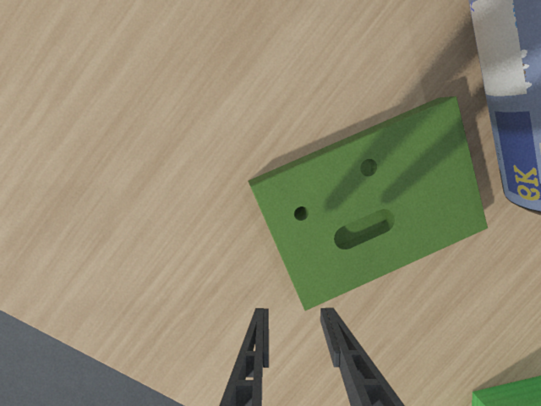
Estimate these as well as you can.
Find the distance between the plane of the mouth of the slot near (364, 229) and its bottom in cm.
Roughly 0.9 cm
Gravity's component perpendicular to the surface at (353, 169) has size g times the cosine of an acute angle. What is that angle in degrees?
Roughly 0 degrees
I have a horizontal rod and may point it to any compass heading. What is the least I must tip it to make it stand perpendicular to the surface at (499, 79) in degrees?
Roughly 6 degrees
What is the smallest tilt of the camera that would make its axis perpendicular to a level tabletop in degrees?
Roughly 16 degrees
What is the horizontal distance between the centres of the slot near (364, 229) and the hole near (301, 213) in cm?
Roughly 3.4 cm
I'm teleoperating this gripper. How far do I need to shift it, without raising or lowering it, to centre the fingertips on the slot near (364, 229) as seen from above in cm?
Roughly 4.8 cm
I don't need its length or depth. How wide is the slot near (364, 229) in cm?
Roughly 1.3 cm
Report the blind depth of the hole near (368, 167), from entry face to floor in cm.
Roughly 0.4 cm
